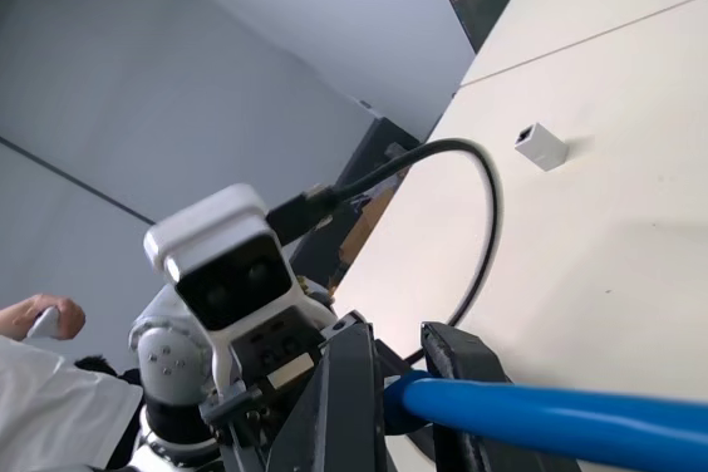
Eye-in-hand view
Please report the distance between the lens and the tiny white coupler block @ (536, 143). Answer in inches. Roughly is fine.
The depth is 14 in.
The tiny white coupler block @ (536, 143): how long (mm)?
About 40 mm.
